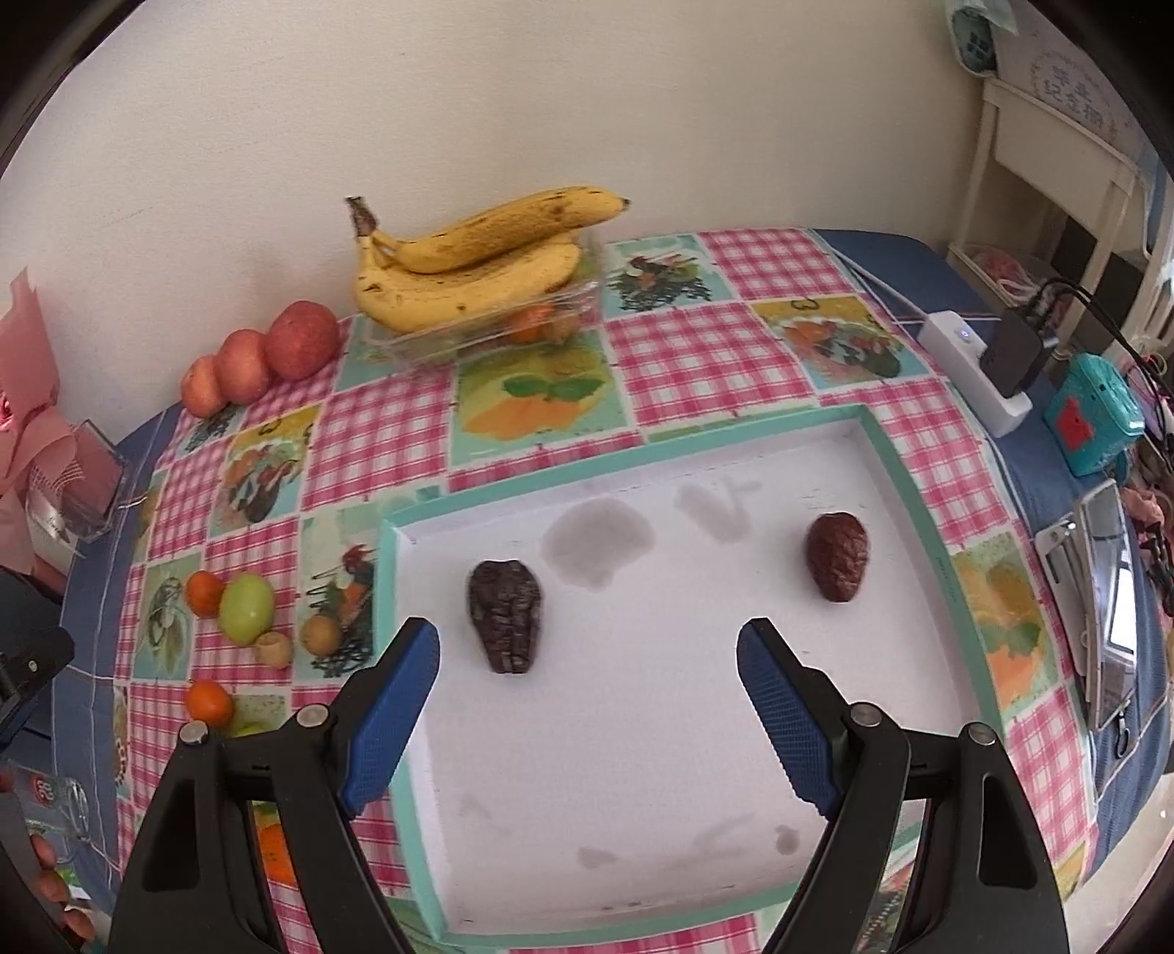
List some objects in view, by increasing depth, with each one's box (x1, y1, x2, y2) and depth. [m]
- white tray: [377, 407, 999, 947]; 0.179 m
- dark dried date: [805, 512, 869, 602]; 0.192 m
- dark dried date: [468, 560, 542, 674]; 0.202 m
- small brown fruit: [299, 613, 343, 657]; 0.217 m
- small brown fruit: [252, 631, 293, 669]; 0.217 m
- green fruit: [219, 572, 274, 647]; 0.221 m
- yellow banana: [348, 199, 581, 333]; 0.272 m
- yellow banana: [375, 186, 629, 274]; 0.278 m
- clear plastic container: [360, 230, 605, 373]; 0.285 m
- small orange fruit: [506, 305, 554, 345]; 0.287 m
- red apple: [265, 300, 340, 381]; 0.334 m
- red apple: [215, 329, 272, 405]; 0.337 m

